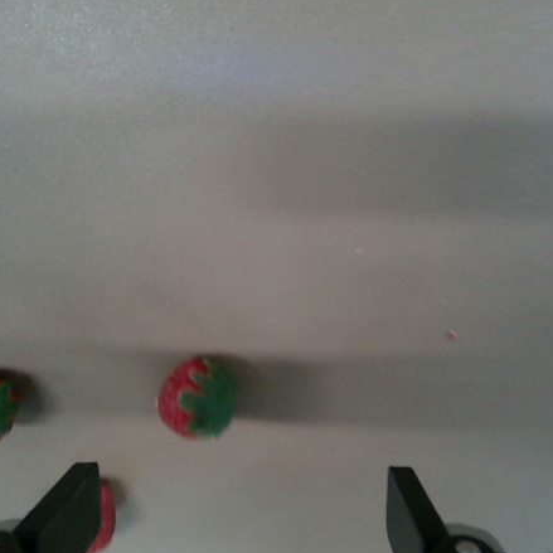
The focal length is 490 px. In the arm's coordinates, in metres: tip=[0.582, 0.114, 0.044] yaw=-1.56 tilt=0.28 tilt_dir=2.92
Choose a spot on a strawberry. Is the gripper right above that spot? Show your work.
Strawberry: pixel (197, 396)
Where the gripper would land: (261, 393)
Gap right in the picture ~ -0.022 m
Gap up in the picture ~ 0.013 m
Picture right, in the arm's axes = (cos(yaw), sin(yaw)) = (cos(-1.56), sin(-1.56)) = (0.011, -1.000)
Picture up, in the arm's axes = (-sin(yaw), cos(yaw)) = (1.000, 0.011)
Move = gap right * picture right + gap up * picture up = -0.022 * (0.011, -1.000) + 0.013 * (1.000, 0.011) = (0.013, 0.022) m
Goal = tip + move = (0.582, 0.114) + (0.013, 0.022) = (0.595, 0.136) m
Distance to move = sqrt(0.013**2 + 0.022**2) = 0.026 m
Lined up (within 0.02 m)? 0.026 >= 0.02, so no
